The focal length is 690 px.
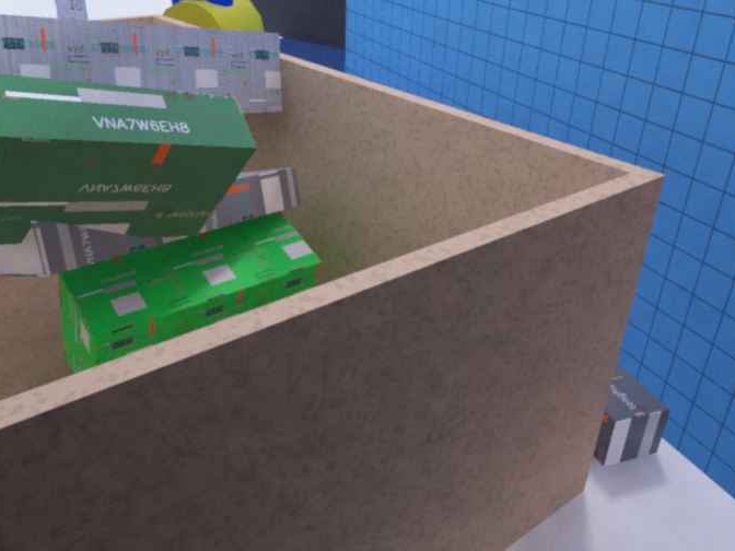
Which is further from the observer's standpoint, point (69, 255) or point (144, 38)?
point (144, 38)

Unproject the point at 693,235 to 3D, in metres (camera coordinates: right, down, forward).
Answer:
(0.394, -0.048, 0.847)

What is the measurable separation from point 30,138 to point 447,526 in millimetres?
275

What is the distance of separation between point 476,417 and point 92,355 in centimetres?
26.2

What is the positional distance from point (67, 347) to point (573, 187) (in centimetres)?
37.2

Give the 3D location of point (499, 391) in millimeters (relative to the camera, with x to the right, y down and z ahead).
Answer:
(63, 56, 334)

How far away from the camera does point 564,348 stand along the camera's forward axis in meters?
0.36

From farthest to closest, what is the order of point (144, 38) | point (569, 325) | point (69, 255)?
1. point (144, 38)
2. point (69, 255)
3. point (569, 325)

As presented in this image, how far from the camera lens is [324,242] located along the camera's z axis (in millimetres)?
600

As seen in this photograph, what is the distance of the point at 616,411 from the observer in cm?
47.0

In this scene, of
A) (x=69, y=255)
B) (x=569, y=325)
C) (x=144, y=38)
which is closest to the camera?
(x=569, y=325)

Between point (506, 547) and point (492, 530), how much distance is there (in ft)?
0.10

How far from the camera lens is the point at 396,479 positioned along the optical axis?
307mm

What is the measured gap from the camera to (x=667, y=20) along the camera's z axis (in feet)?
2.71

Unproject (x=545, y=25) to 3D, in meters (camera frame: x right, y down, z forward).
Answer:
(0.260, -0.366, 1.021)

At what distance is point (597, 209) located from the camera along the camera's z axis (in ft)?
1.06

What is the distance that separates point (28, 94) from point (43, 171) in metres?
0.04

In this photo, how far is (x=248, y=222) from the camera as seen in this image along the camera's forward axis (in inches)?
21.10

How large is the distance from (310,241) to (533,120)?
0.60 meters

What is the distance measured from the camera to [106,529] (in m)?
0.21

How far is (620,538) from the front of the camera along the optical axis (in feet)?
1.40
